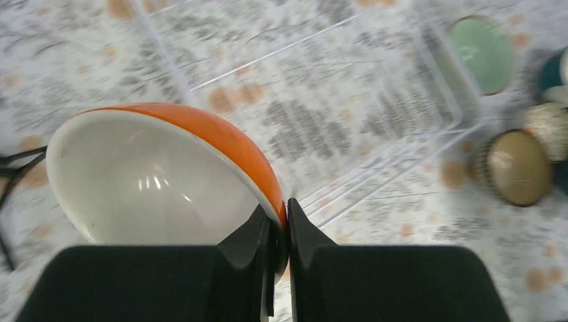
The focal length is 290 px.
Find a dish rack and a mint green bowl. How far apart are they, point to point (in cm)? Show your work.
Dish rack: at (349, 95), depth ≈ 43.1 cm
Mint green bowl: at (479, 41), depth ≈ 44.3 cm
Offset across the image ≈ 22.3 cm
Depth offset = 44.3 - 43.1 = 1.2 cm
Straight-line distance = sqrt(offset across the image^2 + depth offset^2) = sqrt(22.3^2 + 1.2^2) = 22.3 cm
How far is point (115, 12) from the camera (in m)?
0.379
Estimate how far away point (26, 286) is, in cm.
32.5
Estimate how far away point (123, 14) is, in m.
0.380
